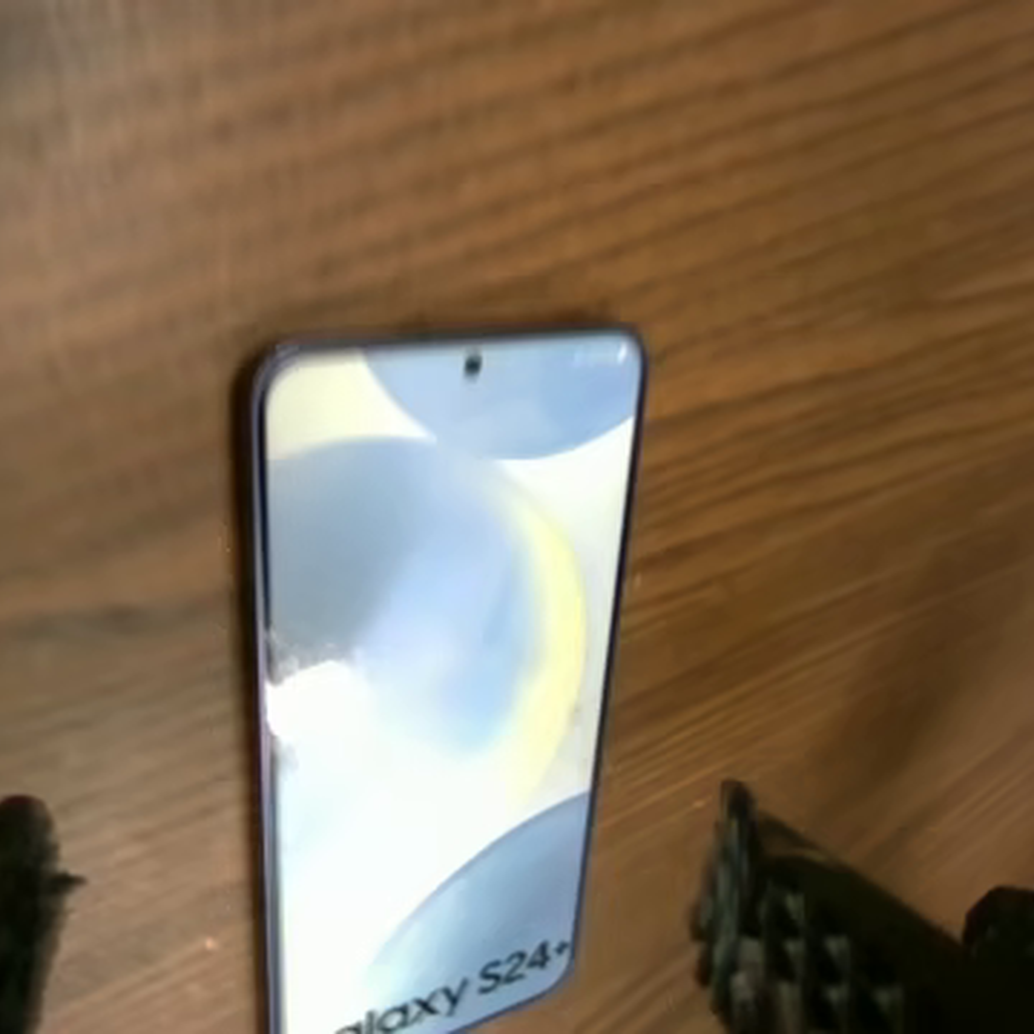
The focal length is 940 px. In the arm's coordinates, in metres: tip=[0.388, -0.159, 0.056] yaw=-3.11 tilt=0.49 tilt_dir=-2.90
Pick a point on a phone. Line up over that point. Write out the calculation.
Phone: at (443, 455)
Where the gripper would land: (193, 596)
Offset right in the image ≈ 0.042 m
Offset up in the image ≈ 0.021 m
Image right, in the arm's axes = (cos(yaw), sin(yaw)) = (cos(-3.11), sin(-3.11)) = (-1.000, -0.032)
Image up, in the arm's axes = (-sin(yaw), cos(yaw)) = (0.032, -1.000)
Move = offset right · image right + offset up · image up = 0.042 · (-1.000, -0.032) + 0.021 · (0.032, -1.000) = (-0.041, -0.022) m
New position = tip + move = (0.388, -0.159) + (-0.041, -0.022) = (0.347, -0.181) m
Distance to move = √((-0.041)² + (-0.022)²) = 0.047 m
Already lined up (within 0.02 m)? 0.047 ≥ 0.02, so no
